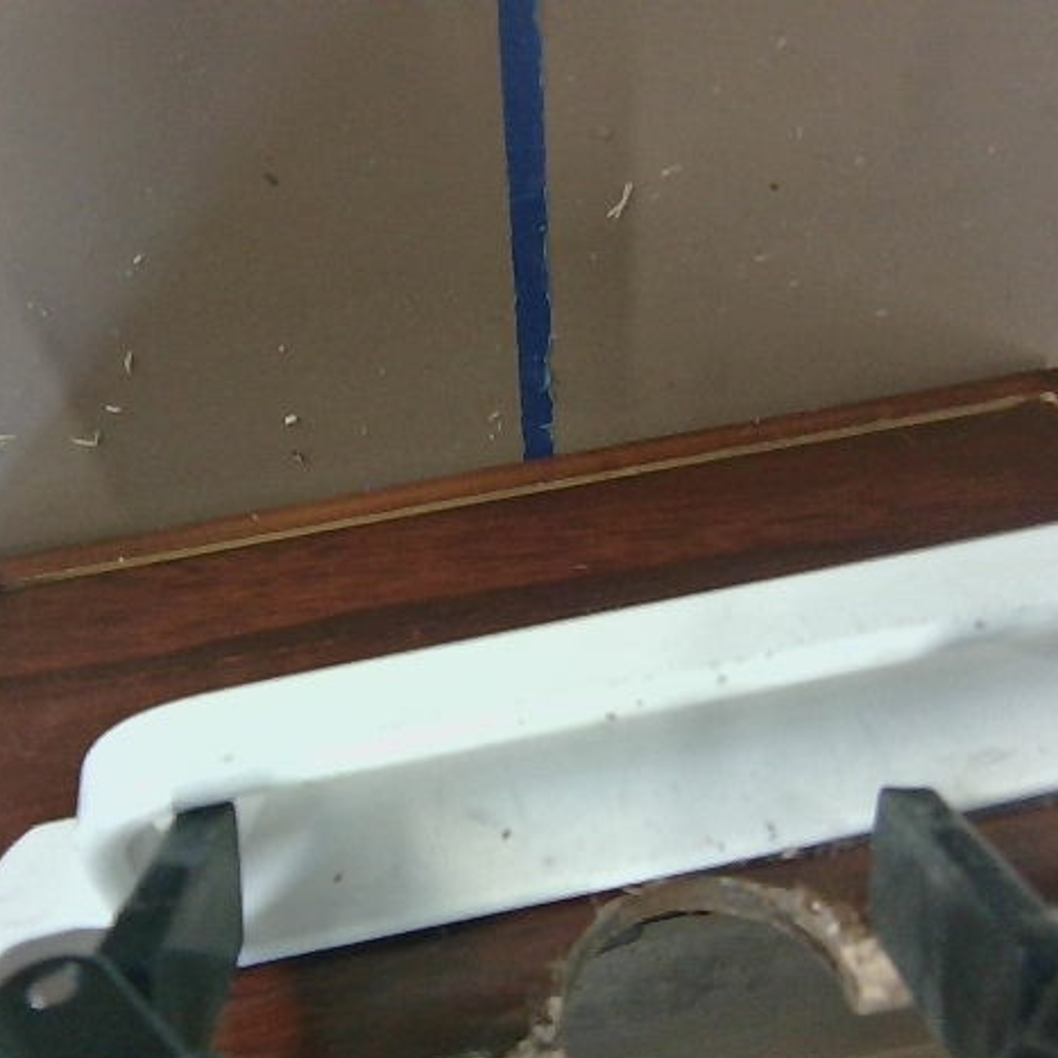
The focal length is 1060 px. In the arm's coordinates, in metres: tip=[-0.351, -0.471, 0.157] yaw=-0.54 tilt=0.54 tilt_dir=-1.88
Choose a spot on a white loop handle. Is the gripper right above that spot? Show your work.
White loop handle: pixel (642, 748)
Going straight down, the gripper lands at: (544, 752)
Error right in the image ≈ 0.017 m
Error up in the image ≈ -0.005 m
Image right, in the arm's axes = (cos(yaw), sin(yaw)) = (cos(-0.54), sin(-0.54)) = (0.858, -0.514)
Image up, in the arm's axes = (-sin(yaw), cos(yaw)) = (0.514, 0.858)
Move = error right · image right + error up · image up = 0.017 · (0.858, -0.514) + (-0.005) · (0.514, 0.858) = (0.012, -0.013) m
Goal = tip + move = (-0.351, -0.471) + (0.012, -0.013) = (-0.339, -0.484) m
Length of the move = √(0.012² + (-0.013)²) = 0.018 m
Lined up (within 0.02 m)? 0.018 < 0.02, so yes
